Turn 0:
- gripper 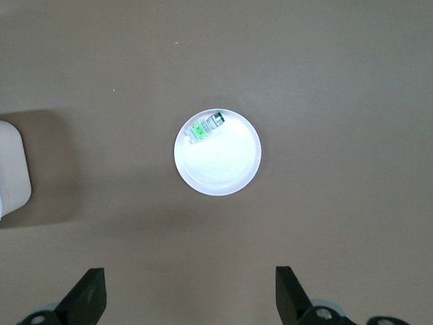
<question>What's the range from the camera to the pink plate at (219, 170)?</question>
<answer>Estimated at 63.4 centimeters.</answer>
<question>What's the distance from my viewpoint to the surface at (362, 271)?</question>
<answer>Its depth is about 65.8 centimeters.</answer>
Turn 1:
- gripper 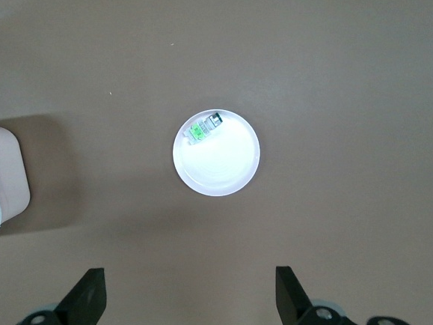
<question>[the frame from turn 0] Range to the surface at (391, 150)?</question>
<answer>It's roughly 62.7 centimeters from the lens.</answer>
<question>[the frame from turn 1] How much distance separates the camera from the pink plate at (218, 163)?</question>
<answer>About 63.2 centimeters.</answer>
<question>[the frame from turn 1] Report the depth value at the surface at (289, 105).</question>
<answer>The surface at (289, 105) sits about 62.0 centimeters away.</answer>
